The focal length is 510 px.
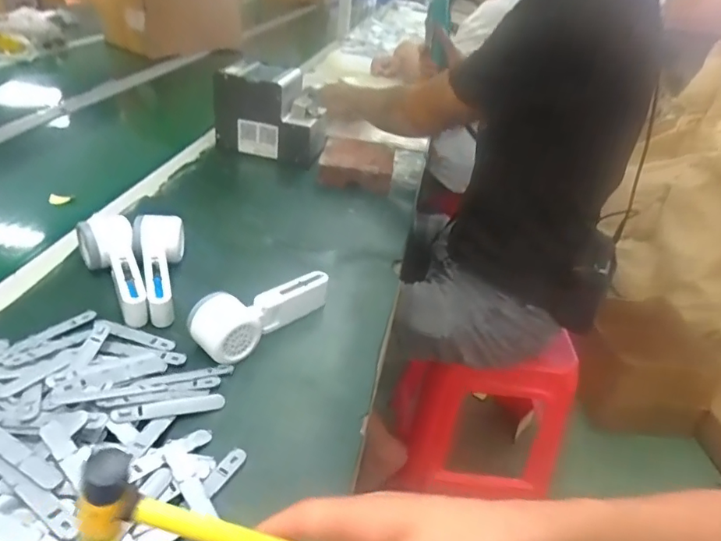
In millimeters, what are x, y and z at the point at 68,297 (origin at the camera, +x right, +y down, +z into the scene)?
(-334, 31, 584)

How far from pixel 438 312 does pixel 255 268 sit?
346 millimetres

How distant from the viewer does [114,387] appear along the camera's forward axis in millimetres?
447

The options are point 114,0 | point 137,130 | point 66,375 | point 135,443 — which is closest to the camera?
point 135,443

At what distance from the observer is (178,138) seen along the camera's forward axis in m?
1.82

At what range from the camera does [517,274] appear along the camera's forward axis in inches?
34.14

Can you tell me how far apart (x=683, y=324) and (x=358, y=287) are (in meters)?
1.33

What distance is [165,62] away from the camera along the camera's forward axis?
1642 millimetres

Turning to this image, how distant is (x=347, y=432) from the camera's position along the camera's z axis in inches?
18.42

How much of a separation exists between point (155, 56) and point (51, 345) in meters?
1.38

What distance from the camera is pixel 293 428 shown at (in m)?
0.47

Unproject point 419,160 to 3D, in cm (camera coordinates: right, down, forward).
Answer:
(12.5, -23.0, 106.7)

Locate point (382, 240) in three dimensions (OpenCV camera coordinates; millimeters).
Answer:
(32, -44, 749)

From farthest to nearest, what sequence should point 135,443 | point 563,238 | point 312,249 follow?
point 563,238 → point 312,249 → point 135,443

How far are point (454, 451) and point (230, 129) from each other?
1.03 metres

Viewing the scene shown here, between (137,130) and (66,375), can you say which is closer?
(66,375)

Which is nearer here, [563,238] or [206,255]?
[206,255]

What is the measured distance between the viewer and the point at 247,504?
39.4cm

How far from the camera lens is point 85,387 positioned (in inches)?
17.52

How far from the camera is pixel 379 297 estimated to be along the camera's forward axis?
0.63 metres

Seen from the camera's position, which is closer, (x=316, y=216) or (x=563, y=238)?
(x=316, y=216)

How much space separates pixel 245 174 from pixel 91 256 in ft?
1.29

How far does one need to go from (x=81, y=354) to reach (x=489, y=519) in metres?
0.40
